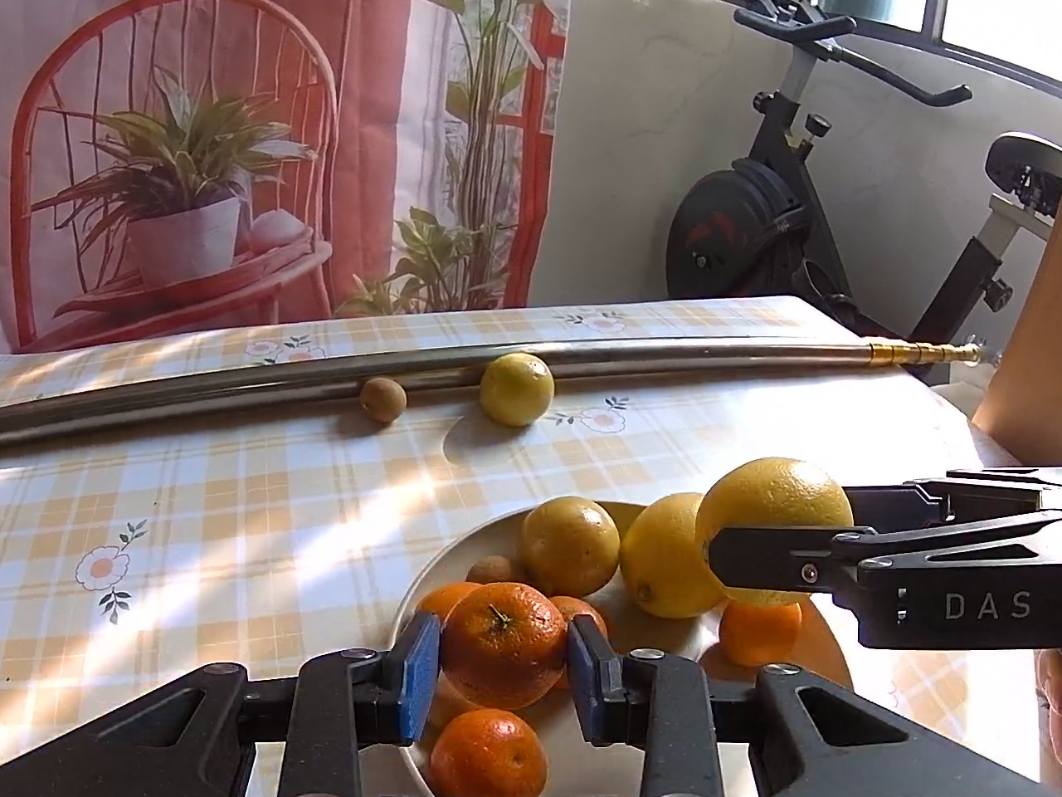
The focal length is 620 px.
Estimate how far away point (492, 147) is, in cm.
89.9
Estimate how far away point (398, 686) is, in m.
0.105
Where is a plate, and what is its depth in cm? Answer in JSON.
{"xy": [831, 649], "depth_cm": 24.2}
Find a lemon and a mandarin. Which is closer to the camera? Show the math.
Lemon: at (516, 388), depth ≈ 38.1 cm
Mandarin: at (504, 641), depth ≈ 14.6 cm
Depths: 14.6 < 38.1
Answer: mandarin
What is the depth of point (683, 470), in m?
0.379
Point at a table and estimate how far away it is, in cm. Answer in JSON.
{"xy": [180, 500], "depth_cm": 31.3}
